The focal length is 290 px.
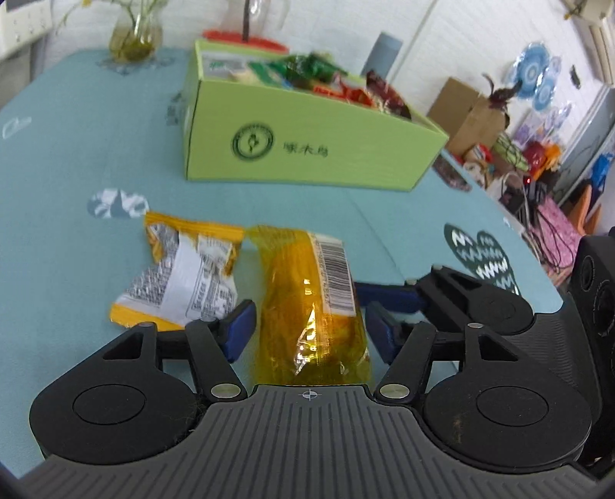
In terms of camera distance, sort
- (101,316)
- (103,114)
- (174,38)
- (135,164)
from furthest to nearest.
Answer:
(174,38), (103,114), (135,164), (101,316)

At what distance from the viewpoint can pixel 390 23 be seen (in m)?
0.600

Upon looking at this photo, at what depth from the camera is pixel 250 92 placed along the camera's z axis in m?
0.183

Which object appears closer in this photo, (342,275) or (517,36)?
(342,275)

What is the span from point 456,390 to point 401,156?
11.13 inches

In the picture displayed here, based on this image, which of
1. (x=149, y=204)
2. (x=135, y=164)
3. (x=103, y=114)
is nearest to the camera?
(x=149, y=204)

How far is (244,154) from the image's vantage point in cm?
22.4

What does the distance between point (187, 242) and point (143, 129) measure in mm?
198

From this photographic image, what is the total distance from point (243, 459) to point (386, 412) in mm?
32

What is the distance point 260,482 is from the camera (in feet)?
0.116

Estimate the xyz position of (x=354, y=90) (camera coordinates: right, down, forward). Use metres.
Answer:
(0.044, -0.163, 0.279)

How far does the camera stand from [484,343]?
8.1 cm

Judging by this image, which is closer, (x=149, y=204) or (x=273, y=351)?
(x=273, y=351)

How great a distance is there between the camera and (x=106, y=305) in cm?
12.9

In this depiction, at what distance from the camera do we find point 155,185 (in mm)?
205

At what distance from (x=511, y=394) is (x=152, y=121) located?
35.8 cm

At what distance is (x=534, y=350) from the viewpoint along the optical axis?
0.326 ft

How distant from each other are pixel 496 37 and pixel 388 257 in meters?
1.052

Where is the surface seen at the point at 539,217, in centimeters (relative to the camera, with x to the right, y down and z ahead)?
(87.9, -9.2, 86.0)

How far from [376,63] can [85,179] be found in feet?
2.001

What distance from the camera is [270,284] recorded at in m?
0.144

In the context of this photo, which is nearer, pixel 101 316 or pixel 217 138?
pixel 101 316

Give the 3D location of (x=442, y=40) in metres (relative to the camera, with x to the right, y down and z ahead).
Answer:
(0.404, -0.632, 0.668)
